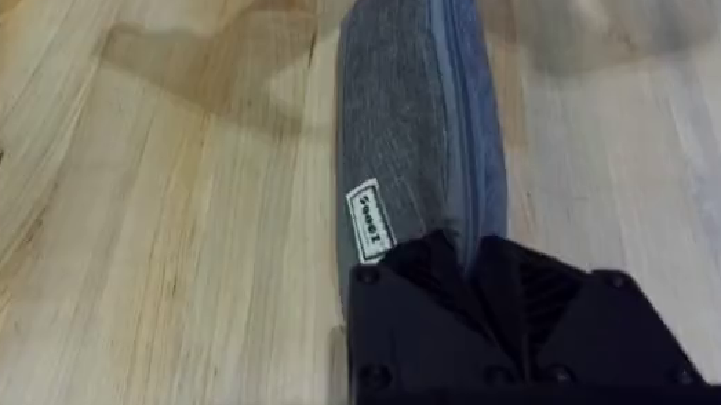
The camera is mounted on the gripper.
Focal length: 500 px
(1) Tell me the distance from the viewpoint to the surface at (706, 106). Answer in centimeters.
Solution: 32.1 cm
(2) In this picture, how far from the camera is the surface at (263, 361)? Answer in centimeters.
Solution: 24.2 cm
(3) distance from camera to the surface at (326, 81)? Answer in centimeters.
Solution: 31.9 cm
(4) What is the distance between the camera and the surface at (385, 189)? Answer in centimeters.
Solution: 21.6 cm
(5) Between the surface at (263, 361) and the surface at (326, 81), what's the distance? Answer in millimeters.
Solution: 174 mm
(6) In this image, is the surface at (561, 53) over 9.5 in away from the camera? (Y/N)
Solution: Y
